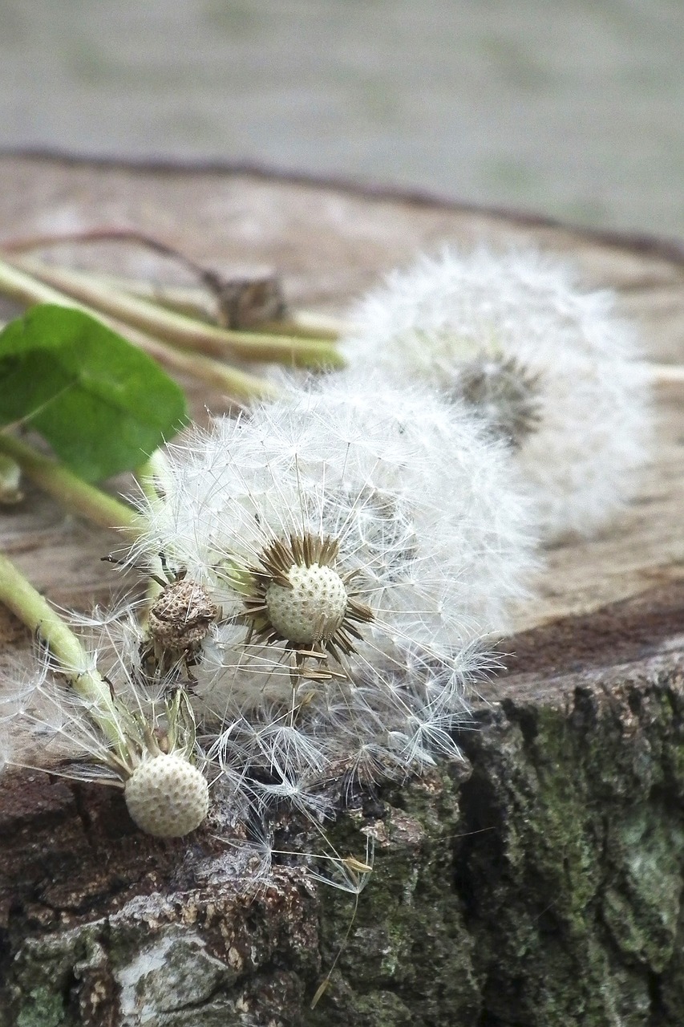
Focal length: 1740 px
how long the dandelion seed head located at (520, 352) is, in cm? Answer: About 4.3 cm
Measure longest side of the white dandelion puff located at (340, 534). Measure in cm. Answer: About 4.5 cm
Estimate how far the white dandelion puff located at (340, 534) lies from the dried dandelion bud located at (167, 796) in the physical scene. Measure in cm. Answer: About 3.7 cm
